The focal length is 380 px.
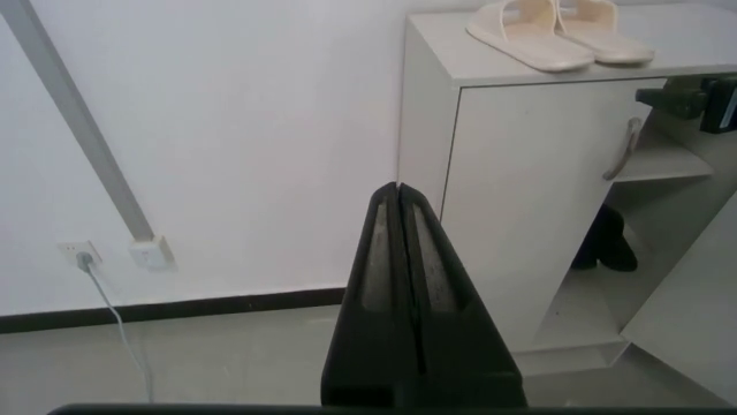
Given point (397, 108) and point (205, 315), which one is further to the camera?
point (205, 315)

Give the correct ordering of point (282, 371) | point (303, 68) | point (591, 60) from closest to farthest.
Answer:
point (591, 60) < point (303, 68) < point (282, 371)

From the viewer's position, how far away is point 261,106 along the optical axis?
0.664 meters

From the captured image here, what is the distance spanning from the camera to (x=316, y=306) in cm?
100.2

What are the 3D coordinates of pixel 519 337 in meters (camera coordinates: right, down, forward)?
(0.319, 0.265, 0.781)

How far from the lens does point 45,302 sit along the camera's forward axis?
88.0cm

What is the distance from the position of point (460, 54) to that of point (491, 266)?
32.8 cm

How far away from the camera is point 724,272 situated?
0.624 m

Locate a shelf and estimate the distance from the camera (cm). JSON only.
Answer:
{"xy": [675, 165], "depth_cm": 63.5}

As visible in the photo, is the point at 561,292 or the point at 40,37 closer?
the point at 40,37

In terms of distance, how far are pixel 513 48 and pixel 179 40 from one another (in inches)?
19.46

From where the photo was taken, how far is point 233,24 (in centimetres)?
58.1

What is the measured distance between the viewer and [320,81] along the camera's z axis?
2.138 feet

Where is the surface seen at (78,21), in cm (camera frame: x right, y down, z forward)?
(-42.8, -28.0, 55.1)

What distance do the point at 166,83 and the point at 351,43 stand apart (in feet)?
1.032

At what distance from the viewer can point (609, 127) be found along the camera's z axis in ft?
1.478

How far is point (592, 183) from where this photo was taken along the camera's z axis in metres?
0.508

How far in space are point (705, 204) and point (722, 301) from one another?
0.580 feet
